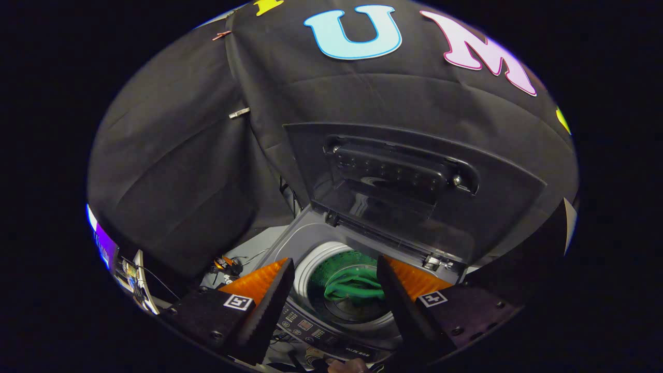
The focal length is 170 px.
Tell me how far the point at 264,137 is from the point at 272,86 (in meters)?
0.327

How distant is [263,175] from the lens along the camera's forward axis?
950 millimetres

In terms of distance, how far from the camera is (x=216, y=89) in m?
0.510

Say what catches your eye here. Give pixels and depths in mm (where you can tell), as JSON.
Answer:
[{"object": "top-loading washing machine", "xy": [295, 238], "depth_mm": 369}, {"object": "green garment", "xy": [353, 288]}, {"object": "control panel", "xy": [311, 326]}]

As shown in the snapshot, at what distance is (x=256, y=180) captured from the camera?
96.5cm

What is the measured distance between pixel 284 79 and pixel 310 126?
0.541 metres

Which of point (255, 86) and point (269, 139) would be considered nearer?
point (255, 86)

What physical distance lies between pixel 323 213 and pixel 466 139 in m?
0.507

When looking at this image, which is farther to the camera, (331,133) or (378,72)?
(378,72)

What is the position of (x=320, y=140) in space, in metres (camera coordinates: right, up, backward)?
(-0.023, 0.089, -0.237)

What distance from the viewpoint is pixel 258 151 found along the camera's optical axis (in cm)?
85.8

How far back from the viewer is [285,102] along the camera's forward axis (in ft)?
2.011

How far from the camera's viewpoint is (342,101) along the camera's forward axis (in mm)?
518

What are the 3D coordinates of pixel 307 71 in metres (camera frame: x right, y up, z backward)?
(-0.106, 0.511, -0.456)

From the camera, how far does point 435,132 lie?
44.4cm

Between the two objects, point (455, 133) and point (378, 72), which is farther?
point (455, 133)

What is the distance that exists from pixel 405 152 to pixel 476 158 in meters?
0.081

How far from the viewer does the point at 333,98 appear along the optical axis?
519 mm
